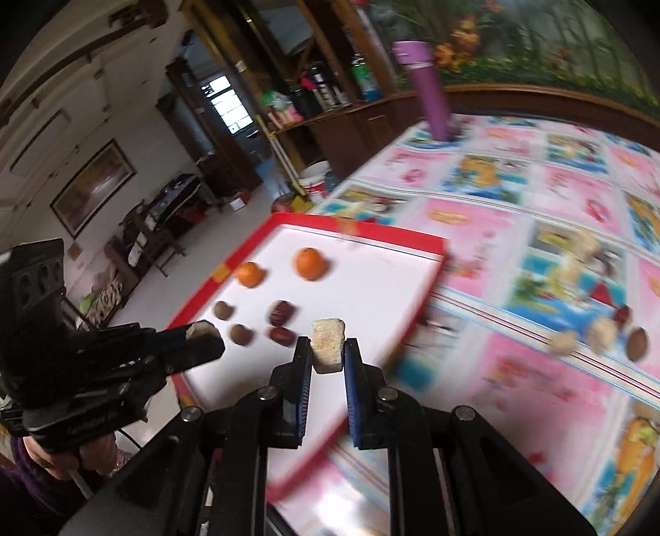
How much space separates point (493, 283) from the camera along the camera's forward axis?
18.8 cm

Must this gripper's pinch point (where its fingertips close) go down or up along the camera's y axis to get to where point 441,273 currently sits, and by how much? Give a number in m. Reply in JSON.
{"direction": "up", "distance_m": 0.041}

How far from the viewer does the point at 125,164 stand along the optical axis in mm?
3221

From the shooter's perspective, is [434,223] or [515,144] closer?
[434,223]

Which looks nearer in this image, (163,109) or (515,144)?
(515,144)

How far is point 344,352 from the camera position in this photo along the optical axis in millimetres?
112

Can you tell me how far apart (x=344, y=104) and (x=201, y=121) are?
2.548 meters

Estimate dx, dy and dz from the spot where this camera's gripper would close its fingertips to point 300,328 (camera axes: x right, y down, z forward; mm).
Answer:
(-27, 11, 107)

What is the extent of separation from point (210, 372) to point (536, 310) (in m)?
0.317

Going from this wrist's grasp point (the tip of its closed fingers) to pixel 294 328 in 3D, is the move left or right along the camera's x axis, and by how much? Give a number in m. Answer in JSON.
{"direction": "left", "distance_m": 0.033}

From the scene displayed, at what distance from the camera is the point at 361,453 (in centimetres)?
14.3

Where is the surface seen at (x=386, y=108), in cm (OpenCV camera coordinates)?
(33.6, -96.7, 118.2)

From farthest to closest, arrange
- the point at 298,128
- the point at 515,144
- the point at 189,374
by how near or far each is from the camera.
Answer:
the point at 298,128 > the point at 515,144 > the point at 189,374

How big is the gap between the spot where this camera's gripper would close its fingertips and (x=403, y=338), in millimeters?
70

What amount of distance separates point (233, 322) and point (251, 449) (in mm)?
244

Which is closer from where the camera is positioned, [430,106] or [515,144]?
[515,144]

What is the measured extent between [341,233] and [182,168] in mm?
5085

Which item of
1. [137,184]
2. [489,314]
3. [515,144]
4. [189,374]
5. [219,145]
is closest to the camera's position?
[489,314]

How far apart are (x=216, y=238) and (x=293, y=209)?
1.171m

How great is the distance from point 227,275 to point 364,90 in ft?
4.601

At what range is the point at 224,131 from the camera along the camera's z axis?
2976 mm

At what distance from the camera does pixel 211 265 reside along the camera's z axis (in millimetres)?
2331

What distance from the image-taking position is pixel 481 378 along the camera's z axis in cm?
14.4

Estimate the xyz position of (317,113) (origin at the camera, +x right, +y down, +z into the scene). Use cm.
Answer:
(-6.7, -113.1, 147.7)

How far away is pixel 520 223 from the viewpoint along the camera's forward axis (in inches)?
8.29

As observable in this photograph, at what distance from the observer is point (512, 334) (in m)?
0.151

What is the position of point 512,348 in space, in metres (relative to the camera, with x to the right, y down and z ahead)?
(0.136, 0.051, 0.145)
